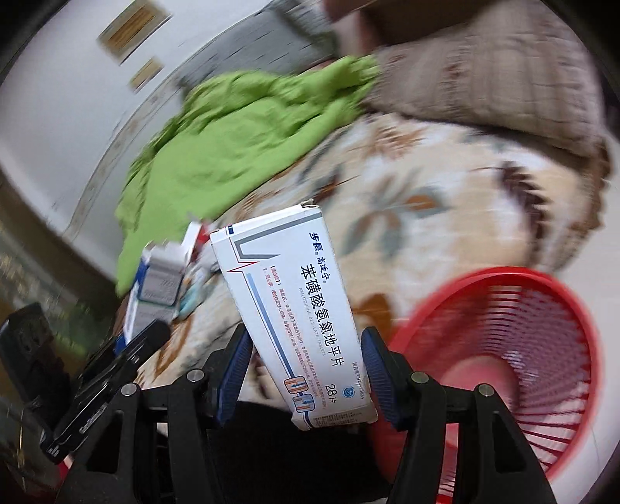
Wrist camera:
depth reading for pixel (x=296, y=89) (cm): 57
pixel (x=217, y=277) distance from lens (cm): 46
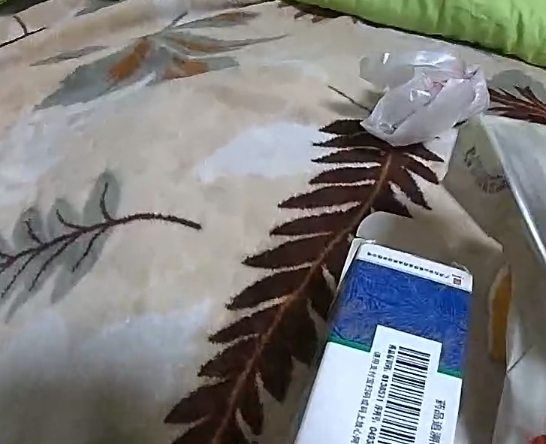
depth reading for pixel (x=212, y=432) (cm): 12
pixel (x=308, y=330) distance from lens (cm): 15
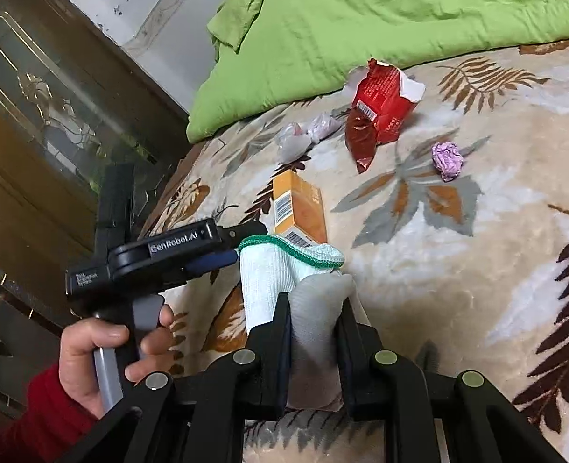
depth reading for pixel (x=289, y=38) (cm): 49
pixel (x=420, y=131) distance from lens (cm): 28
